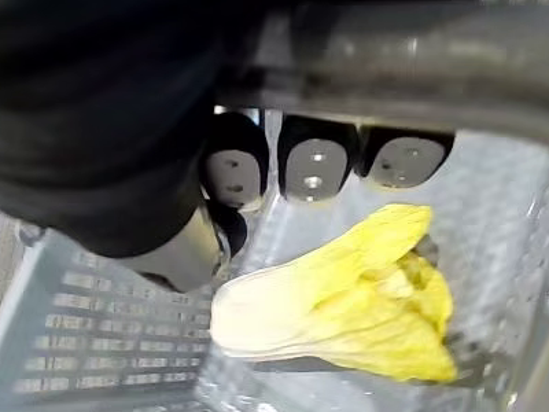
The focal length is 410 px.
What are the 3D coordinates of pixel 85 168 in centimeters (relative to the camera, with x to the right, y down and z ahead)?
(-2.8, -0.6, 5.9)

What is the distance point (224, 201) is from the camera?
0.100 metres

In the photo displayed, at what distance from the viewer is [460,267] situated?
0.319 m

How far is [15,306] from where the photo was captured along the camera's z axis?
22.6 cm

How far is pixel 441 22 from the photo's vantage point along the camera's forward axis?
0.181ft

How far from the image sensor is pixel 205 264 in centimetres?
9.9

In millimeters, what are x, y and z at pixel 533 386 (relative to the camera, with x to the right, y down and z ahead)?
(59, 41, 100)

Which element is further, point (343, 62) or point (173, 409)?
point (173, 409)

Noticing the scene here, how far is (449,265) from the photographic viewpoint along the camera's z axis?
0.321 metres

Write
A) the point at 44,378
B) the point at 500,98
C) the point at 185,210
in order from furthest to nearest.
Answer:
the point at 44,378 > the point at 185,210 > the point at 500,98

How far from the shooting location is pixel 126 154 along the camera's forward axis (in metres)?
0.060

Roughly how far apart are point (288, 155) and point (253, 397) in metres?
0.303

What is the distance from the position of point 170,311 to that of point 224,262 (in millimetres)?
233

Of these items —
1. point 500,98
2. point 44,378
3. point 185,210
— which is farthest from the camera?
point 44,378

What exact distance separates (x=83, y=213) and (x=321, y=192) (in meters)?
0.054

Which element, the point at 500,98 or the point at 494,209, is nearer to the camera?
the point at 500,98

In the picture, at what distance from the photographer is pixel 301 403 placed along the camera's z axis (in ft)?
1.089

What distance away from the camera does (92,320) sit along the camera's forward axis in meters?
0.281

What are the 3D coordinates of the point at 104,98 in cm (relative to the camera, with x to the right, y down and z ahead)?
(-2.2, -1.4, 5.3)

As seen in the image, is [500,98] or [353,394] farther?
[353,394]

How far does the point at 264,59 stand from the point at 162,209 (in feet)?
0.102

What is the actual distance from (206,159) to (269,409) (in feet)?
0.990

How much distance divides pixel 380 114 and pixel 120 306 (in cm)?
27.2
